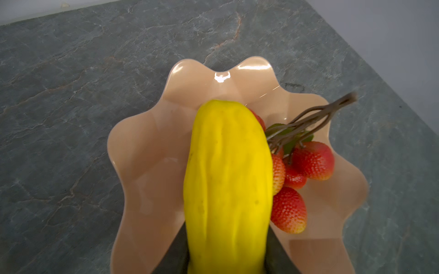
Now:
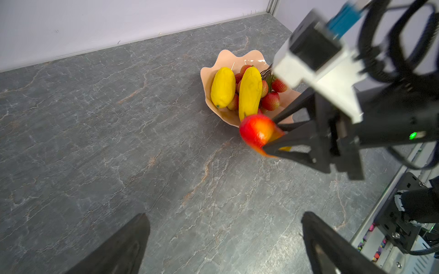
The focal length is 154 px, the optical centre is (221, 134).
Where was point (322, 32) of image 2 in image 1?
moved
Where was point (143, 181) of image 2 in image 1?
out of view
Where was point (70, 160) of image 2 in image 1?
out of view
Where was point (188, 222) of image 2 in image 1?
out of view
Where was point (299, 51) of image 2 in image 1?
moved
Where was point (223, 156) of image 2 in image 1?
out of view
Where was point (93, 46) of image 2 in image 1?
out of view
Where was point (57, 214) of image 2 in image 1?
out of view
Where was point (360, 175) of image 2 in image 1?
moved
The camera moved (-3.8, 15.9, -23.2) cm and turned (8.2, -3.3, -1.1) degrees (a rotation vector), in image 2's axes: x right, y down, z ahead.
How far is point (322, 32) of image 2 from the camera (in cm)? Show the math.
Same point in image 1: it moved, so can't triangulate
Depth by eye ≈ 11.4 cm
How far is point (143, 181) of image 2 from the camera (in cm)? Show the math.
Same point in image 1: out of view, so can't triangulate
Depth by eye ≈ 30.2 cm
